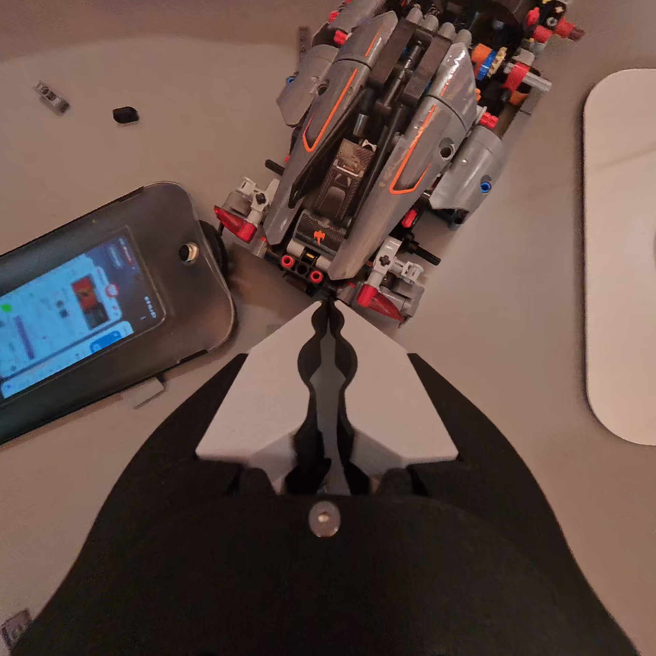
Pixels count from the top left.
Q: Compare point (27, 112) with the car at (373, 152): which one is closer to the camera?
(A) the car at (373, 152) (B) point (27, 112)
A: A
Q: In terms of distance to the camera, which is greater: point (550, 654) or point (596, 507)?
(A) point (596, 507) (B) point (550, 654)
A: A
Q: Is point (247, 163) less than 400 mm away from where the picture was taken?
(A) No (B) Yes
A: B
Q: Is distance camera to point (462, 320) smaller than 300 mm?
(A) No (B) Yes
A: B
